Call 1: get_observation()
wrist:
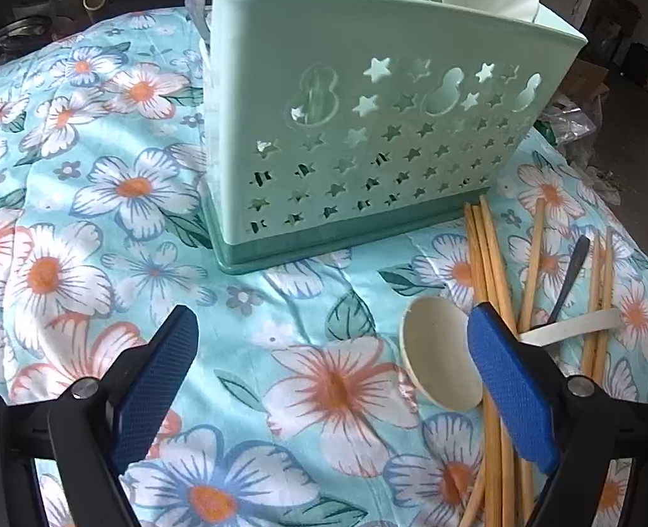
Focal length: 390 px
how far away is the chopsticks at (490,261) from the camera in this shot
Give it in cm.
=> 20.7 cm
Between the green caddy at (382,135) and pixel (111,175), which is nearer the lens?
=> the green caddy at (382,135)
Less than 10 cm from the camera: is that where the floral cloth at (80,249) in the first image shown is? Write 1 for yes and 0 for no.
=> 0
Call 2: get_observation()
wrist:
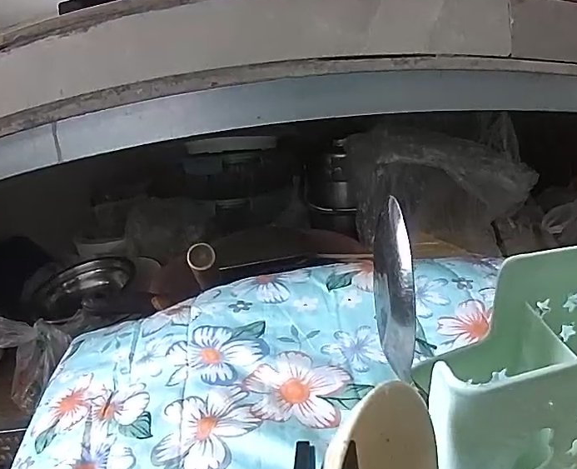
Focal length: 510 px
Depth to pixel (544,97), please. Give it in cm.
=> 42.4 cm
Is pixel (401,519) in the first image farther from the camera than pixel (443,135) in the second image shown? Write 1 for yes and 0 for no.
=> 0
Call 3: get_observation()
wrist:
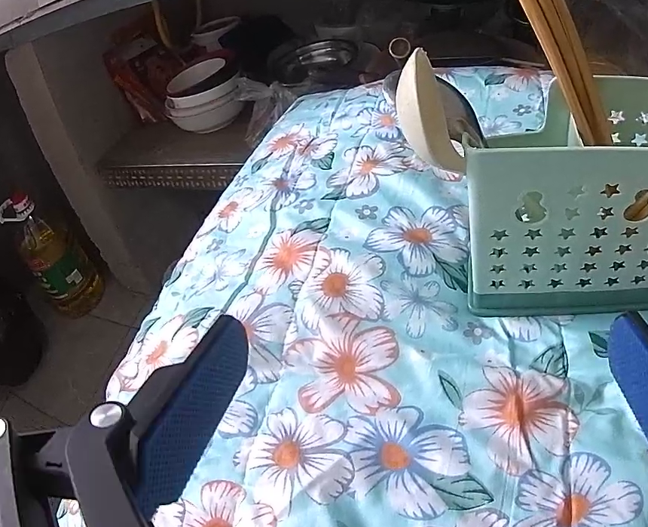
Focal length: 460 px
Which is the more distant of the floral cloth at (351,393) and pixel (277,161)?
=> pixel (277,161)
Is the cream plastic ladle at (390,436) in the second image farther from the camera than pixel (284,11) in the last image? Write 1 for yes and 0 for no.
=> 0
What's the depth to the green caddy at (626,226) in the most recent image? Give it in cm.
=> 20.5 cm
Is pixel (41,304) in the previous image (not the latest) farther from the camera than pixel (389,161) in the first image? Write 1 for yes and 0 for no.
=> 1
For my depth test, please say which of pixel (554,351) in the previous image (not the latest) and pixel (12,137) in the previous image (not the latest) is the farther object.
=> pixel (12,137) in the previous image (not the latest)
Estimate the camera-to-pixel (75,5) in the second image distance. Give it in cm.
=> 58.3 cm
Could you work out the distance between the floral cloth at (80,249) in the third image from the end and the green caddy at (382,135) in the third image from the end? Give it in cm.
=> 15.0 cm
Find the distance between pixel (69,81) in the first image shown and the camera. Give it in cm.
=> 23.5 cm
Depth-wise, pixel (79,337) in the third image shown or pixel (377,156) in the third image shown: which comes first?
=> pixel (377,156) in the third image shown
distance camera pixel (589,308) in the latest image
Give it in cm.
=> 26.6 cm
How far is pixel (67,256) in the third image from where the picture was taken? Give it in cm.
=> 103.1 cm
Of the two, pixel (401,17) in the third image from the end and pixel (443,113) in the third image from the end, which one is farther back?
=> pixel (443,113) in the third image from the end
